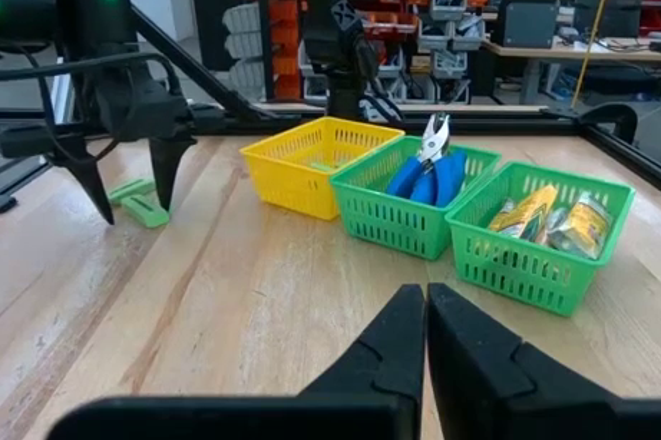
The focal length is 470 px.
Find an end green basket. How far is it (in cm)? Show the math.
Location: (536, 274)
Endpoints: (457, 204), (611, 256)
Apparent size = √((611 - 457)² + (256 - 204)²) = 163 px
Physical size ≈ 11.5 cm
Distance = focal length · physical size / apparent size = 470 · 11.5 / 163 = 33.2 cm
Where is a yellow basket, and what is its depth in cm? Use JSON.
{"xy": [326, 142], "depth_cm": 56.8}
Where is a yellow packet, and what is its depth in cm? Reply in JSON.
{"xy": [516, 221], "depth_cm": 35.2}
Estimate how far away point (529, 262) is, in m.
0.32
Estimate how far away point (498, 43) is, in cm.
217.4
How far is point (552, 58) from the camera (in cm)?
213.2
